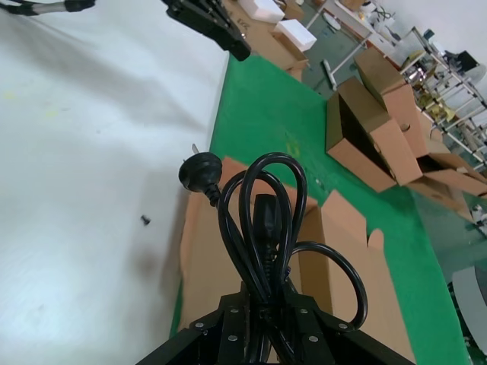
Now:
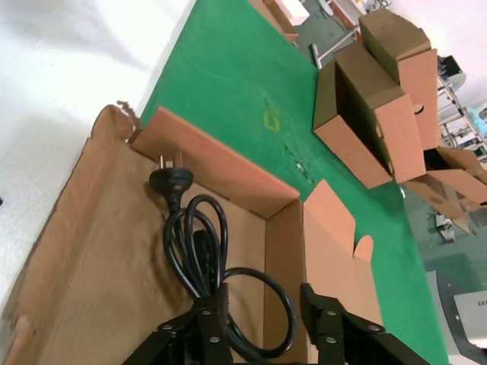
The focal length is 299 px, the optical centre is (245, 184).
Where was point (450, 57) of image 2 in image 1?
[465, 52]
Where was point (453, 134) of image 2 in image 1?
[481, 127]
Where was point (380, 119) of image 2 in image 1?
[375, 139]
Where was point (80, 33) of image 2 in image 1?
[163, 113]
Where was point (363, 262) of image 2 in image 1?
[376, 250]
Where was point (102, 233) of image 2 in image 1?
[200, 235]
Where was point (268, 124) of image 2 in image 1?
[291, 152]
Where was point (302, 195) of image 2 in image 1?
[319, 202]
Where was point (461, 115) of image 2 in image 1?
[485, 108]
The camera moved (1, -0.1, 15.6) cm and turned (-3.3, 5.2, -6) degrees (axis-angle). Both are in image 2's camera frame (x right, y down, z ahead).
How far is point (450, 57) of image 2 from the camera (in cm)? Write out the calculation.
Match in image 1: (465, 52)
Lens distortion: small
Corrected for the turn = (465, 52) rotated by (3.3, -5.2, 6) degrees = (443, 62)
Parallax in x = 443 − 450 = -7 px, too small to triangulate
Estimated depth ≈ 379.4 cm
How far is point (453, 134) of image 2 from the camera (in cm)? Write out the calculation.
Match in image 1: (481, 127)
Lens distortion: small
Corrected for the turn = (481, 127) rotated by (3.3, -5.2, 6) degrees = (447, 136)
Parallax in x = 447 − 453 = -6 px, too small to triangulate
Estimated depth ≈ 471.6 cm
